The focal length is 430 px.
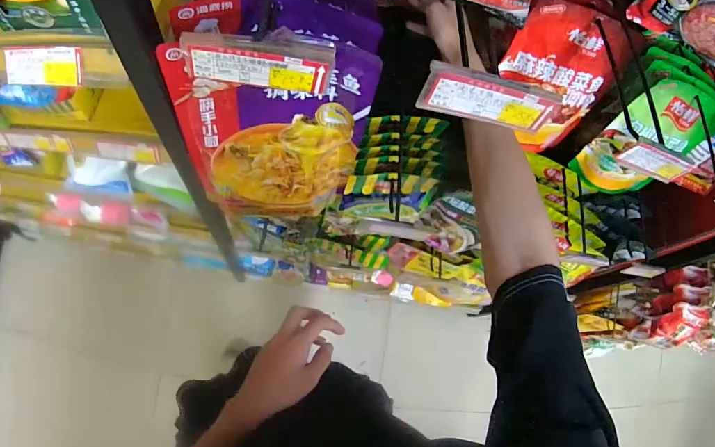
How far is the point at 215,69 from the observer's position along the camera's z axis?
269 millimetres

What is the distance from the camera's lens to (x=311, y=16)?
0.354 m

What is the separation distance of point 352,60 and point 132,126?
0.306m

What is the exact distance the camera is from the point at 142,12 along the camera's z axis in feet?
0.850

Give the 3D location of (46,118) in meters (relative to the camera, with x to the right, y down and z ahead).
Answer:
(-0.401, -0.143, 0.440)

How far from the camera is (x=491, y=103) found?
28.4cm

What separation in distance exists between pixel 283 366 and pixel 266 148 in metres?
0.245

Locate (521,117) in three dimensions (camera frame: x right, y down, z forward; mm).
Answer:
(125, -77, 296)

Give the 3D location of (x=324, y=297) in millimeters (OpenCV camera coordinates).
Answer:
(-117, 267, 1527)

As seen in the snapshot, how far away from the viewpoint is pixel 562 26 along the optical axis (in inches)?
16.51

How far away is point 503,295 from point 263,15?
33.5 centimetres

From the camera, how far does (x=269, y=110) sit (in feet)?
1.294

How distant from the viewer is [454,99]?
28.5 cm

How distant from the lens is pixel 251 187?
0.472 meters

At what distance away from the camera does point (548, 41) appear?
0.445 meters

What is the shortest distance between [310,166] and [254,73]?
19.1 cm
